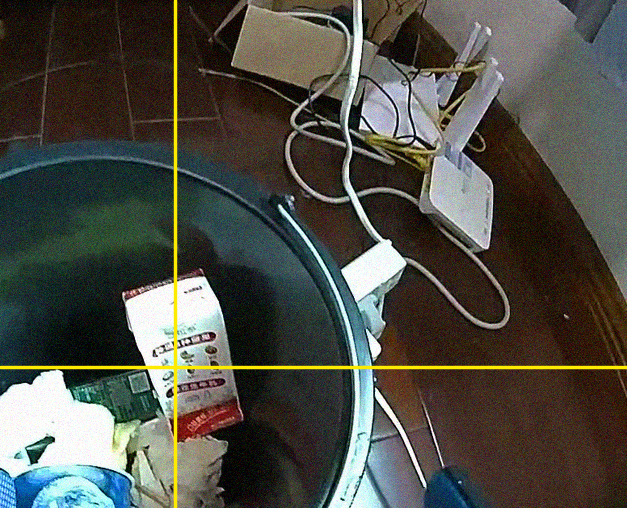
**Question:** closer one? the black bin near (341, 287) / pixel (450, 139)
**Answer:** black bin near (341, 287)

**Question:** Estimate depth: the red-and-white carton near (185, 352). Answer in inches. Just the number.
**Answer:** 10.8

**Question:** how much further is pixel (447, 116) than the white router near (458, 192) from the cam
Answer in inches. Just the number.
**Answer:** 5.1

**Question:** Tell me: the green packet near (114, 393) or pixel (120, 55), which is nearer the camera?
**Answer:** green packet near (114, 393)

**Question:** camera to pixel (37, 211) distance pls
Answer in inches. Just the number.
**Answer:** 9.4

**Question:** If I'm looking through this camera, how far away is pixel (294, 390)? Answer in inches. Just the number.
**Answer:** 10.0

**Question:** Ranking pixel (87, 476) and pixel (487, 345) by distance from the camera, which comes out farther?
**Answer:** pixel (487, 345)

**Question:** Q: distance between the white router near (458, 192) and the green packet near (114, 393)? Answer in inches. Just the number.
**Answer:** 19.2

